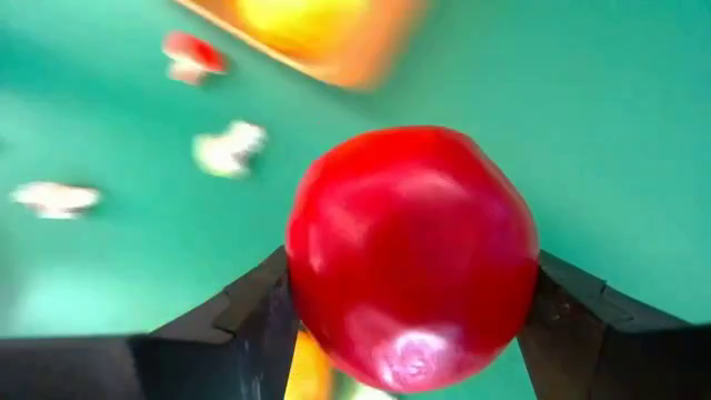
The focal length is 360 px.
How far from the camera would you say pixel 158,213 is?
26.3 centimetres

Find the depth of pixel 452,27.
19.4 centimetres

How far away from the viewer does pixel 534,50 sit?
18.0 centimetres

